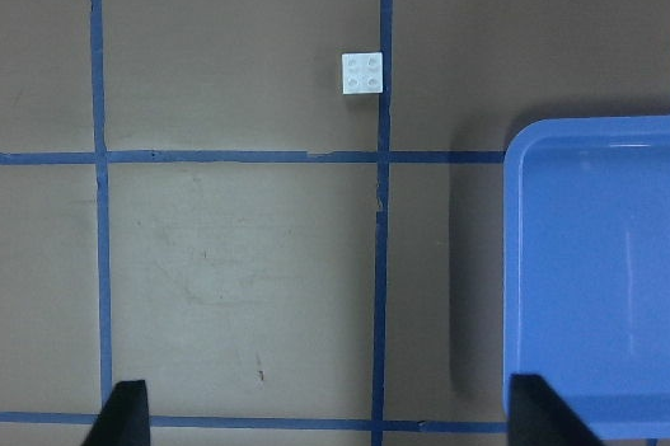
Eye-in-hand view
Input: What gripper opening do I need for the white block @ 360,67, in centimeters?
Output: The breadth of the white block @ 360,67 is about 3.1 cm.
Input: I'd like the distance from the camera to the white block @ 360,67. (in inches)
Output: The camera sees the white block @ 360,67 at a depth of 18.5 in.
